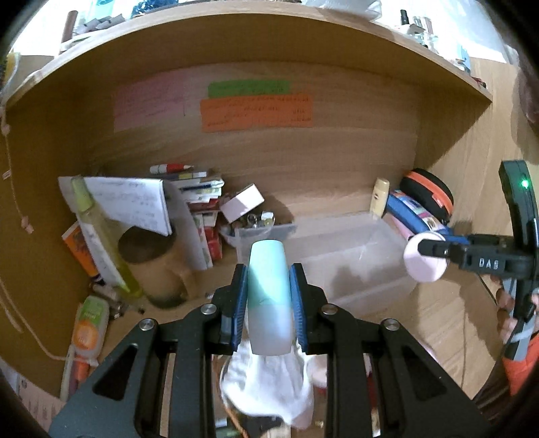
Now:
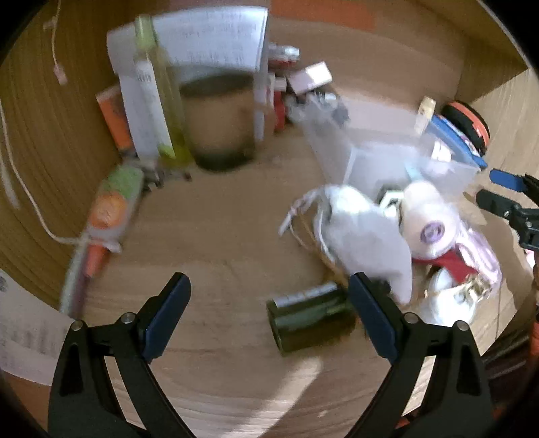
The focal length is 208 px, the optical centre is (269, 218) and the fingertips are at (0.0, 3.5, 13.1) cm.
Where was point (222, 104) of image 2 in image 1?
[149, 267]
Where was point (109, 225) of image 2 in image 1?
[87, 347]
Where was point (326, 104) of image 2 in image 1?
[262, 225]
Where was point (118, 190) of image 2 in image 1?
[90, 319]
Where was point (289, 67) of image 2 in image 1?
[213, 205]
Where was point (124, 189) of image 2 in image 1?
[94, 319]
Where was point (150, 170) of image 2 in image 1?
[113, 301]
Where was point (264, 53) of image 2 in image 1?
[180, 206]
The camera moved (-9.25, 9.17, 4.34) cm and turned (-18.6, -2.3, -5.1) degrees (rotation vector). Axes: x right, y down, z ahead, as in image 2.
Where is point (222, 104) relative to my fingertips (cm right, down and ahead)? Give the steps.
Match in image 1: (149, 267)
Lens distortion: too large to triangulate
Depth by eye ≈ 18.8 cm
Right of the camera ≈ -4.9 cm
Down from the camera ≈ -11.8 cm
From the fingertips = (right, down, depth) - fingertips = (-4.9, -11.8, 18.8) - (0.0, 3.5, 13.1) = (-4.9, -15.3, 5.7) cm
Between the fingers? no
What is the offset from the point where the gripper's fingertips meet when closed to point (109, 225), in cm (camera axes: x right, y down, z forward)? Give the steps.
Match in image 1: (87, 347)
Lens distortion: too large to triangulate
Depth by eye ≈ 17.5 cm
Right of the camera ≈ -17.3 cm
Down from the camera ≈ 0.8 cm
From the fingertips = (right, down, depth) - fingertips = (-17.3, 0.8, 17.5) - (0.0, 3.5, 13.1) = (-17.3, -2.7, 4.4) cm
Between the fingers? no
